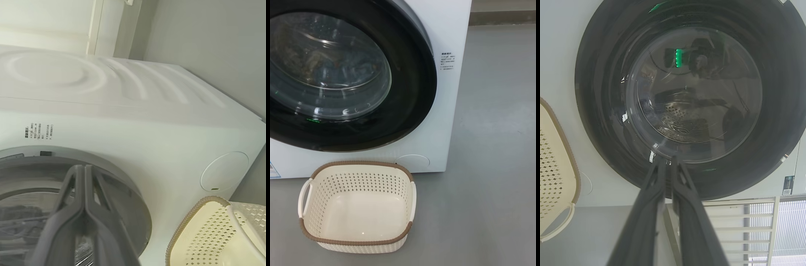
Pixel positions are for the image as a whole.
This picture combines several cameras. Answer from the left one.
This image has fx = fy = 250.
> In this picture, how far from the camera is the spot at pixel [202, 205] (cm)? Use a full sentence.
The spot at pixel [202, 205] appears at a camera distance of 54.6 cm.
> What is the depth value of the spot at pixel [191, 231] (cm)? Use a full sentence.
The range from the camera to the spot at pixel [191, 231] is 57.2 cm.
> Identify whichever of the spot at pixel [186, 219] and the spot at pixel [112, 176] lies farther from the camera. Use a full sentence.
As for the spot at pixel [186, 219] and the spot at pixel [112, 176], the farther away is the spot at pixel [186, 219].
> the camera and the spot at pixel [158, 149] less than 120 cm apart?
Yes
